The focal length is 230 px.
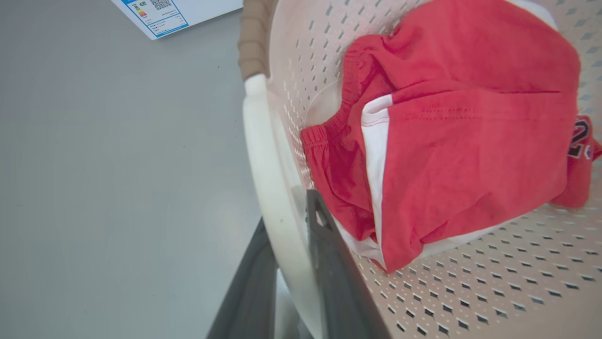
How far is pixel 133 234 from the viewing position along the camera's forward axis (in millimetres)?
423

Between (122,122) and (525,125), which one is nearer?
(525,125)

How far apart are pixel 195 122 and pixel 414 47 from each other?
397 mm

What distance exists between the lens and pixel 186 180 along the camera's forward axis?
432mm

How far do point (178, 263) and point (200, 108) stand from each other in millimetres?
295

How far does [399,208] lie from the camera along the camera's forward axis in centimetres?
14.3

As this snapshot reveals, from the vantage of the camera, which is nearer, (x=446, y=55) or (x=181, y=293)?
(x=446, y=55)

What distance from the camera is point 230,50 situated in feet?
1.454

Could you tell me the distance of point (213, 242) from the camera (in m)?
0.427

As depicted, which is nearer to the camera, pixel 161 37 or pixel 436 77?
pixel 436 77

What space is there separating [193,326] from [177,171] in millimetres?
288

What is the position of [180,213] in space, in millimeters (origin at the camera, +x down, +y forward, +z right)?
(95, 429, -223)

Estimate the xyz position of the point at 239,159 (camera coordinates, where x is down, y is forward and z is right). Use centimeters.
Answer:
(-0.6, 43.7, -11.5)

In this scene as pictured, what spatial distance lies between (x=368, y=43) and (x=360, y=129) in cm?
6.3

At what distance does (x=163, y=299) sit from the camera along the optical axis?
41.6 centimetres

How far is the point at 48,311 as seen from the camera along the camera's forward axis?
0.406 metres

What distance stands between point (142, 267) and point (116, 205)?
0.416 feet

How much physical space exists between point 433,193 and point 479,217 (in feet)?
0.150

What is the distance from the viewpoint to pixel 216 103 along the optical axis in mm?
439

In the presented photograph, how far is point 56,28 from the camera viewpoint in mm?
436

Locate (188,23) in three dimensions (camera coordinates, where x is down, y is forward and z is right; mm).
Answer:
(-252, 409, -202)
